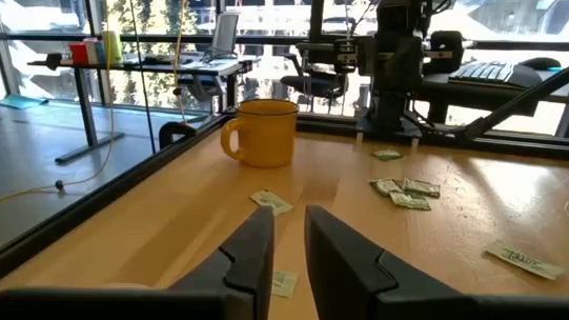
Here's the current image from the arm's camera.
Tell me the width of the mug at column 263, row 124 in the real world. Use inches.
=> About 4.8 in
